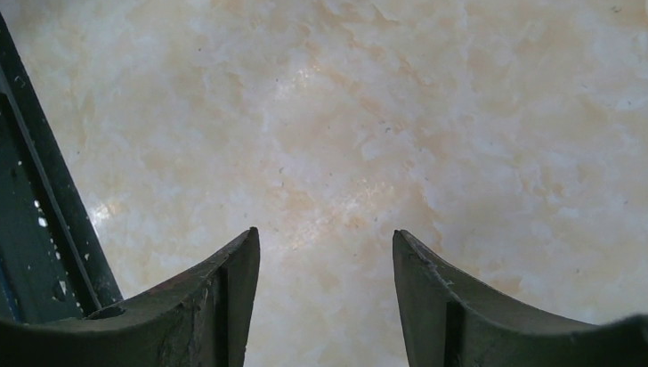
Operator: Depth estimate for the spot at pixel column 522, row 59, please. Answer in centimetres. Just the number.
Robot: 26.7
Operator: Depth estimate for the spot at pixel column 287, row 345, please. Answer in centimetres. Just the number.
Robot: 29.4
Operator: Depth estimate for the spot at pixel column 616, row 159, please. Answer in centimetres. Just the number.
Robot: 24.7
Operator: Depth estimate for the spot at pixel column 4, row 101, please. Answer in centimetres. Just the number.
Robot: 38.4
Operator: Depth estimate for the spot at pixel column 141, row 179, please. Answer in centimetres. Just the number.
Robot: 33.8
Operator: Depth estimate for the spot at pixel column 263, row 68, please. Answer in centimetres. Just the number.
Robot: 31.6
